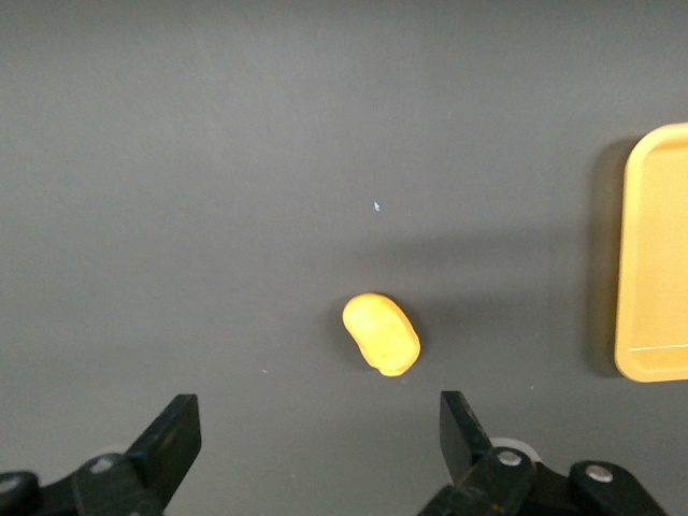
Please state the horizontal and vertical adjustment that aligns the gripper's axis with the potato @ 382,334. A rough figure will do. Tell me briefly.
Move 0.04m to the right and 0.03m down.
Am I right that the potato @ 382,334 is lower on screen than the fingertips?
No.
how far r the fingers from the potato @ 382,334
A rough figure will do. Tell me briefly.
Measured from the fingertips, the potato @ 382,334 is 0.25m away.
